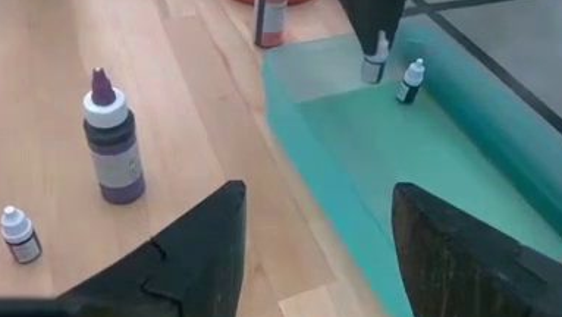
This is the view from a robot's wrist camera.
Find the depth of the surface at x=509, y=103. Use inches. Number only.
16.1
Roughly how far is the surface at x=546, y=33 from the surface at x=175, y=182 in the actual scene, in inches? Number only.
92.8
Now determine: the surface at x=546, y=33 or the surface at x=408, y=257, which is farther from the camera?
surface at x=546, y=33
